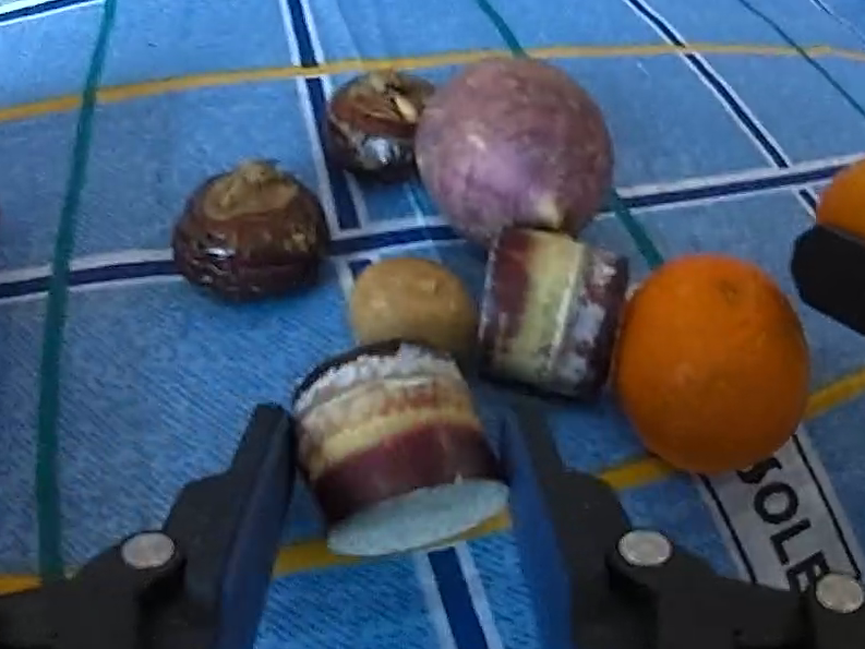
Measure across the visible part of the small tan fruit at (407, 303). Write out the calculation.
Actual span ≈ 2.7 cm
Edges: (349, 294), (476, 314)
Span in the image = √((476 − 349)² + (314 − 294)²) = 129 px
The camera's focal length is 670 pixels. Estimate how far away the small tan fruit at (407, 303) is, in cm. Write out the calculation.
Distance from the camera = focal length × actual span ÷ span in the image = 670 × 2.7 ÷ 129 = 14.0 cm
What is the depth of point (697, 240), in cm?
17.9
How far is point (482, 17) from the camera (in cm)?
25.5
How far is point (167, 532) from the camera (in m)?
0.081
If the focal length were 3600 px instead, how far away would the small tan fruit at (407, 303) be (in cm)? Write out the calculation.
Distance from the camera = focal length × actual span ÷ span in the image = 3600 × 2.7 ÷ 129 = 75.3 cm
